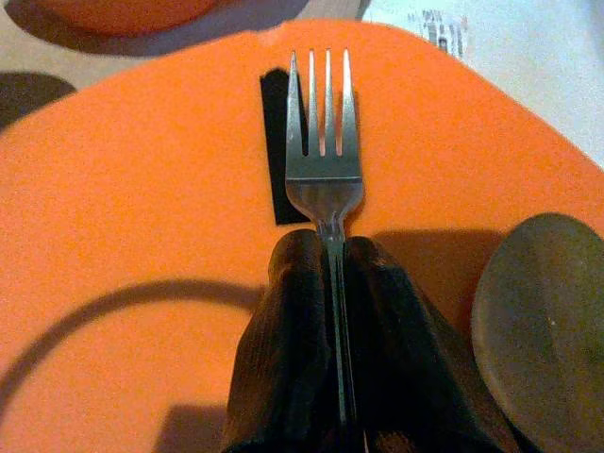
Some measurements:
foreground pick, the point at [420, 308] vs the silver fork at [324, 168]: the point at [420, 308]
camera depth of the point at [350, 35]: 5.5 inches
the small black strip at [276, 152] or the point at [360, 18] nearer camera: the small black strip at [276, 152]
